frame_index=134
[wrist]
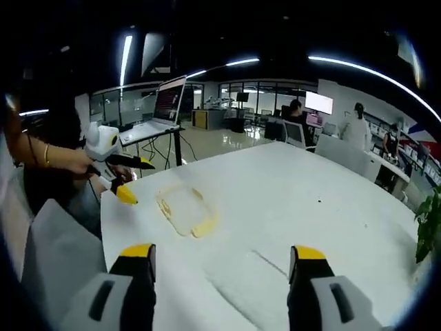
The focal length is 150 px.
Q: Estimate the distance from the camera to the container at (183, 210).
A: 36.3 cm
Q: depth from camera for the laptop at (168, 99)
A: 60.8 cm
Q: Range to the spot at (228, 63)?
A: 371.2 cm
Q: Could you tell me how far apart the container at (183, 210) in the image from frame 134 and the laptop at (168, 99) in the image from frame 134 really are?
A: 54.5 cm
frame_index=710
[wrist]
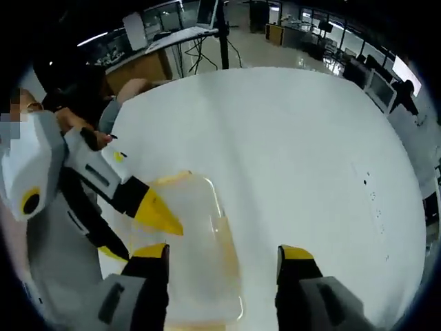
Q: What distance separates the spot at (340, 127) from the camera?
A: 27.2 cm
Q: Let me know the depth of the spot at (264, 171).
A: 23.6 cm
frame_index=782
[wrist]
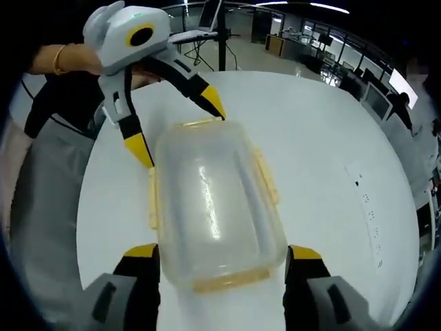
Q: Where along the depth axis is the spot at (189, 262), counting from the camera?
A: 15.0 cm
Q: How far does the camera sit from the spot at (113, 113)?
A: 10.9 cm
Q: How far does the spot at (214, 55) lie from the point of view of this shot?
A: 232.5 cm
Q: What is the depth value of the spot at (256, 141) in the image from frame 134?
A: 382.4 cm
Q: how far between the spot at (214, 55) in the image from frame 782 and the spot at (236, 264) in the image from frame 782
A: 348.5 cm
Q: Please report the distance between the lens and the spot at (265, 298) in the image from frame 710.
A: 14.8 cm
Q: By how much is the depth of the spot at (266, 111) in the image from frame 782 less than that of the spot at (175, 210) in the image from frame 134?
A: 5.4 cm
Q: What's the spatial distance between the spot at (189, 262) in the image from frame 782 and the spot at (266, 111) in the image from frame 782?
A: 33.1 cm
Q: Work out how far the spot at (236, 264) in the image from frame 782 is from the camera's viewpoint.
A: 14.5 cm
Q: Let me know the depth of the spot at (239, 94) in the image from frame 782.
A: 33.8 cm
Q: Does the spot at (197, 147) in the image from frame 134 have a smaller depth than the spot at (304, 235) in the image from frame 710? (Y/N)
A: N
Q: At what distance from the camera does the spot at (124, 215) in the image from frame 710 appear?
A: 21.8 cm
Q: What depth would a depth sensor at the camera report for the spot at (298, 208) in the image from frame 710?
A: 20.4 cm
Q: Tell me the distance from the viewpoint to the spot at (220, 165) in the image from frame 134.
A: 61.2 cm
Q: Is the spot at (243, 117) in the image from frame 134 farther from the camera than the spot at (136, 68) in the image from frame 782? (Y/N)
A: Y
